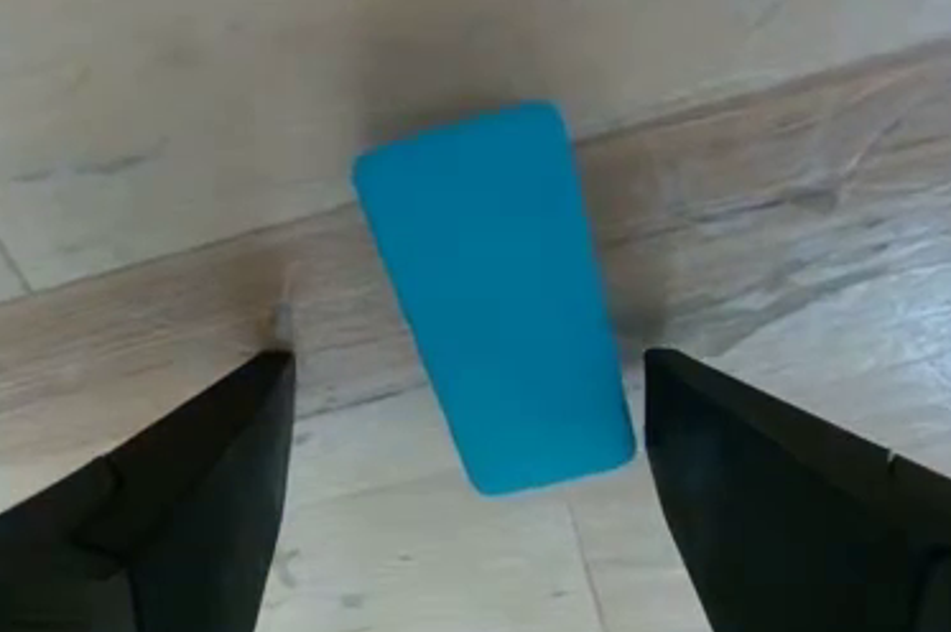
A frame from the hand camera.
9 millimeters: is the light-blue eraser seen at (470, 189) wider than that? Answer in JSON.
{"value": true}
